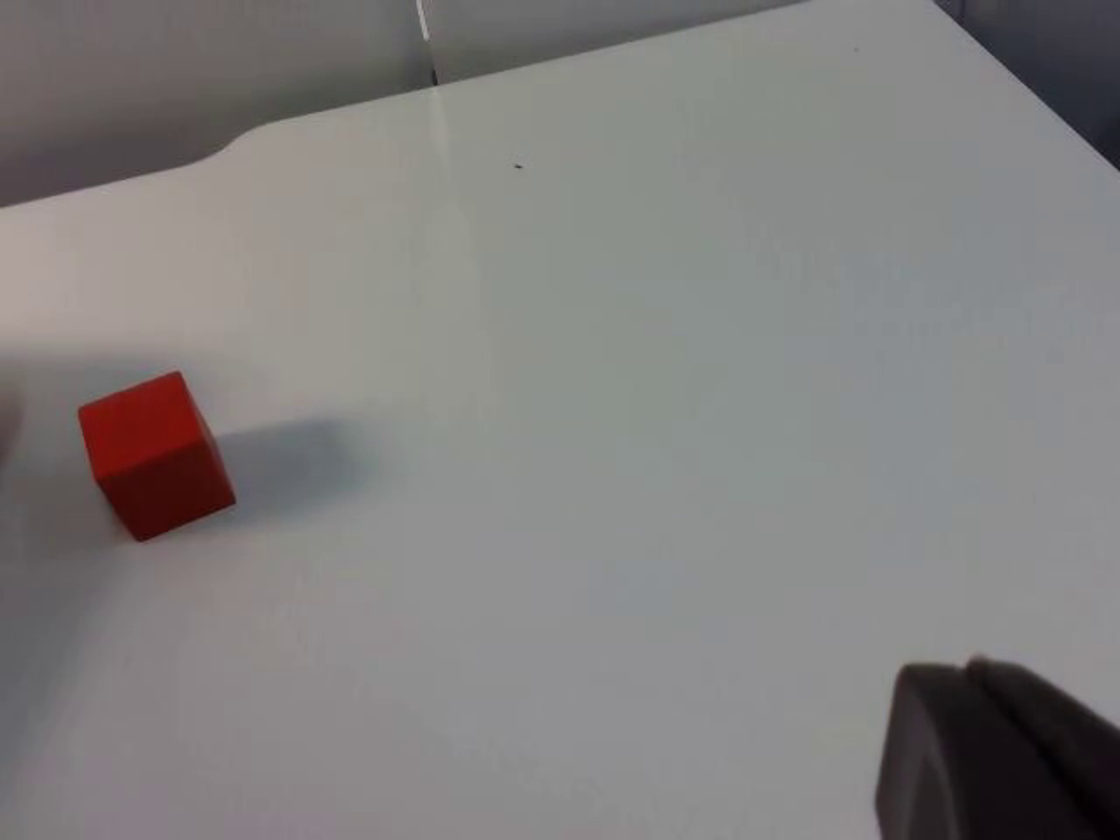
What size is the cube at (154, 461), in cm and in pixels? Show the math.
Actual size ≈ 6.9 cm
Endpoints: (125, 390), (181, 526)
Size in pixels = √((181 − 125)² + (526 − 390)²) = 147 px
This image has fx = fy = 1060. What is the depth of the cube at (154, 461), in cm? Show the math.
Depth = focal length × actual size / size in pixels = 1060 × 6.9 / 147 = 49.8 cm
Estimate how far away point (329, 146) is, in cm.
71.8
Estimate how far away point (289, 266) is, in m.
0.638
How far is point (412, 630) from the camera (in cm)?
46.5
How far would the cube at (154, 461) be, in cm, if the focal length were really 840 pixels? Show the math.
Depth = focal length × actual size / size in pixels = 840 × 6.9 / 147 = 39.4 cm
